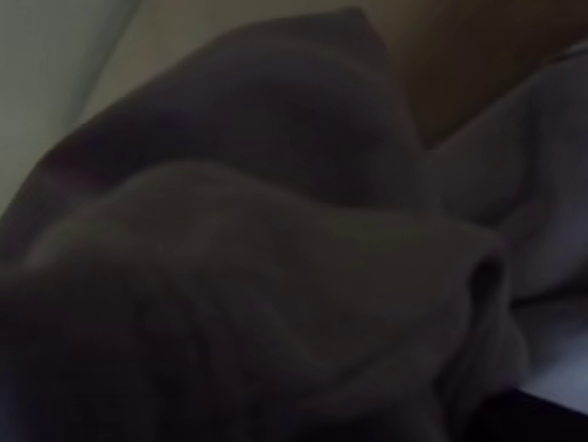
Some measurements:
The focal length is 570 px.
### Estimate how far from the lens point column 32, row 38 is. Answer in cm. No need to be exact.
Roughly 35 centimeters.

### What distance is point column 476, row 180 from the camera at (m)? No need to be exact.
0.21 meters from the camera.

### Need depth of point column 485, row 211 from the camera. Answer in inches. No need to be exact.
Around 8 inches.

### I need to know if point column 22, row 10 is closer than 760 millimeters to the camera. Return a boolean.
True

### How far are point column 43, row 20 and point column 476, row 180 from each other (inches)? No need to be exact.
12 inches or so.

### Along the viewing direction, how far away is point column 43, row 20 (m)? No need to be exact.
The camera is 0.34 meters from point column 43, row 20.

